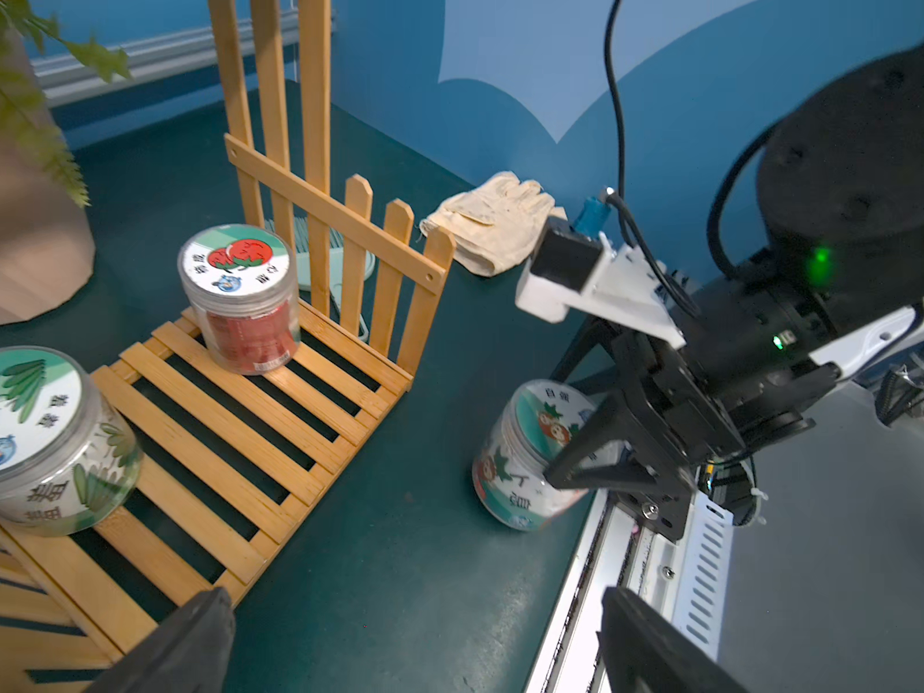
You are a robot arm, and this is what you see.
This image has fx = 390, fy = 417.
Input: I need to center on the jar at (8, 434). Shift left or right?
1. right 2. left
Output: 2. left
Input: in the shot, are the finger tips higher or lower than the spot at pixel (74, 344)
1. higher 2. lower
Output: 2. lower
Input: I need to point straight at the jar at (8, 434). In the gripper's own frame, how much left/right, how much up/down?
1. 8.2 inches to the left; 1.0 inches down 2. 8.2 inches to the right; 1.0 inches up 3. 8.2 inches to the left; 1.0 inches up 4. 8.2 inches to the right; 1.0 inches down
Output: 1. 8.2 inches to the left; 1.0 inches down
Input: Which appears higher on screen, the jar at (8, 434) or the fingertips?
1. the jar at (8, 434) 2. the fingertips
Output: 1. the jar at (8, 434)
